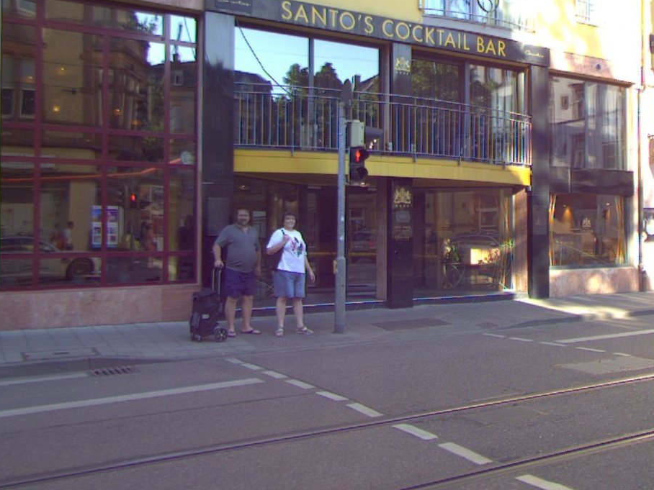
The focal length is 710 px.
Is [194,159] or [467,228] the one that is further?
[467,228]

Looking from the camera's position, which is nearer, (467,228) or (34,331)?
(34,331)

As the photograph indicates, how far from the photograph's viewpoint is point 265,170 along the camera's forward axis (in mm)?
13196

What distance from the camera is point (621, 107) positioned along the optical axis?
1647 cm

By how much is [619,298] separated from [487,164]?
382 centimetres

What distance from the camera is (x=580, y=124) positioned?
15962 millimetres

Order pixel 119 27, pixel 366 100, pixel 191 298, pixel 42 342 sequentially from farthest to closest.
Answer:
pixel 366 100 → pixel 119 27 → pixel 191 298 → pixel 42 342

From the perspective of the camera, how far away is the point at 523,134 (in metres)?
14.9

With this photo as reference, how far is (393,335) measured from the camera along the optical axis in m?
10.7

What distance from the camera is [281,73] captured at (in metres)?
13.0

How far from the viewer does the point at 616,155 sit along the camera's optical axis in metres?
16.6

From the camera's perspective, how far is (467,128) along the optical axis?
14715mm

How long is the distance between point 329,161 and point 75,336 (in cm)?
480

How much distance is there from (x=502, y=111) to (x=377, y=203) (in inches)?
148

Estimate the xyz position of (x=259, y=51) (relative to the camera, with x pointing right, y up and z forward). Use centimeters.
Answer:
(-117, 332, 1281)

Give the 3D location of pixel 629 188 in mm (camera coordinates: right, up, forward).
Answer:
(7361, 1301, 16354)

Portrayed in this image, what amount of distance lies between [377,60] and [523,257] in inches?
206

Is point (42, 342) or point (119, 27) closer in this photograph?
point (42, 342)

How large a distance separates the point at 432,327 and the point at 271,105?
15.2 feet

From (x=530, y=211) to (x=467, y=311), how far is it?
3.56 metres

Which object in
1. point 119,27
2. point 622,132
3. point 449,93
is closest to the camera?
point 119,27

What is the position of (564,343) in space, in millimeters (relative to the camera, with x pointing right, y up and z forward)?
(3155, -1270, 9155)

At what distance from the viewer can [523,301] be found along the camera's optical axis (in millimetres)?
13799
